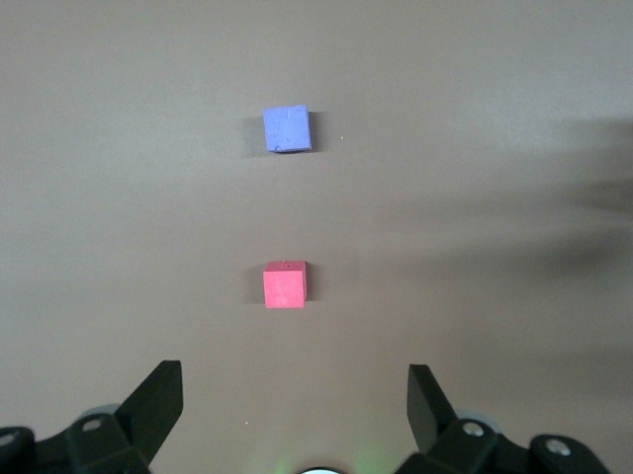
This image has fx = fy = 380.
What's the image-vertical offset of the purple cube @ 287,123 from the gripper's line in the wrist camera?
Up: 7.7 inches
How much farther forward along the tool axis is the purple cube @ 287,123 than the fingertips?
Approx. 15.6 inches
how much do we shift the wrist sideways to center the fingers on the purple cube @ 287,123
Left: 1.4 inches
left/right distance from the fingertips to the red-pink cube @ 284,276
Left: 1.7 inches
Along the approach direction, how far must the gripper still advance to reach the red-pink cube @ 284,276?
Approx. 16.6 inches
